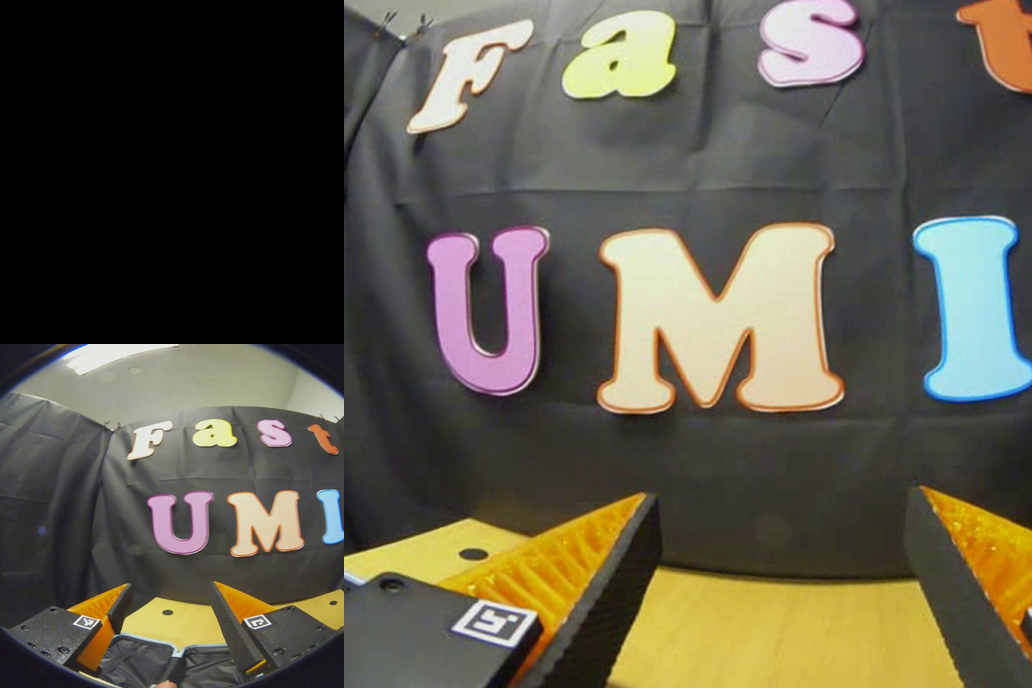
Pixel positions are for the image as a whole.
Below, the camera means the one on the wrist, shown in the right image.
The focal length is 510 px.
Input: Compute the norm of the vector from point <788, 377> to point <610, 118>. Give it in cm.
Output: 60.3 centimeters.
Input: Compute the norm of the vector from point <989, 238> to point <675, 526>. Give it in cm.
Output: 71.1 centimeters.
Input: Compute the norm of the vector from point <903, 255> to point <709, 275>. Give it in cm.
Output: 29.5 centimeters.
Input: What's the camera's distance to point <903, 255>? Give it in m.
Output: 0.677 meters.
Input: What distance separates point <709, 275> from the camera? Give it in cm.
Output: 73.6 centimeters.
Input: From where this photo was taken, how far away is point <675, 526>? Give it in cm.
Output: 75.2 centimeters.
